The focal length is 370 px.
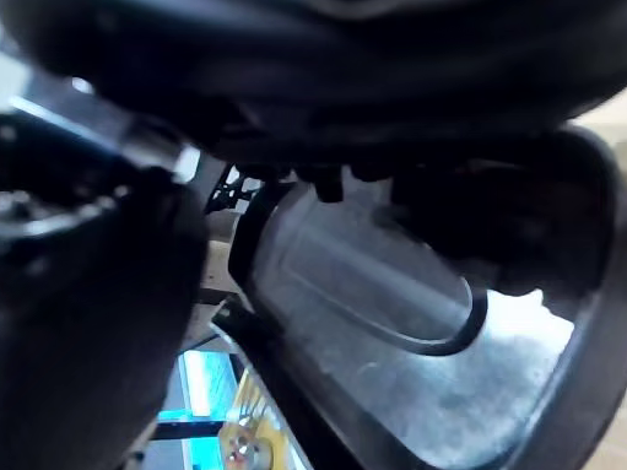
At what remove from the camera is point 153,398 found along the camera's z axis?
0.218 feet

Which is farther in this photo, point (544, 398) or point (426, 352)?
point (426, 352)

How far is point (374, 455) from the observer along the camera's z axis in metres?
0.117

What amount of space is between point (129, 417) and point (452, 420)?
0.086m

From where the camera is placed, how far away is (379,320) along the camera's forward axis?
138 mm

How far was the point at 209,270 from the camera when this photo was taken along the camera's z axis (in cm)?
32.1

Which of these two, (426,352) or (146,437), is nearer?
(146,437)

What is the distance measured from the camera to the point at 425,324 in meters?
0.119

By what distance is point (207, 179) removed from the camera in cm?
10.1

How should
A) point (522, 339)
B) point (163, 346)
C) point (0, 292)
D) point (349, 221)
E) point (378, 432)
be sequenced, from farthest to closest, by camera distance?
point (349, 221) → point (378, 432) → point (522, 339) → point (163, 346) → point (0, 292)

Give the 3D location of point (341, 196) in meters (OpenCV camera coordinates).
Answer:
(0.011, -0.014, 0.143)

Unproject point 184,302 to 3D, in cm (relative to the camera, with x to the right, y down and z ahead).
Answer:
(-2.1, 1.1, 6.3)

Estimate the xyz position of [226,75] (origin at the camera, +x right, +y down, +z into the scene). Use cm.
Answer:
(-1.2, -2.2, 5.2)

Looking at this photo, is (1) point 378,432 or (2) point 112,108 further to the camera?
(1) point 378,432

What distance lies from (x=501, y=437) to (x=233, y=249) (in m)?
0.213

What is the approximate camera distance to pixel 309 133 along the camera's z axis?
6.2cm

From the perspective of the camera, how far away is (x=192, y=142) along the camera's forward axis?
64 mm

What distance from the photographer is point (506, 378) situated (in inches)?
3.75

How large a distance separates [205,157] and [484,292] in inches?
3.21

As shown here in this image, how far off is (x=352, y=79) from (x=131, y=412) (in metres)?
0.064

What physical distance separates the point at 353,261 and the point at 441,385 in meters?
0.066

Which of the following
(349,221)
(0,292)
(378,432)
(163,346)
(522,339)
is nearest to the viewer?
(0,292)

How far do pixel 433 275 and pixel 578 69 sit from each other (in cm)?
7.8
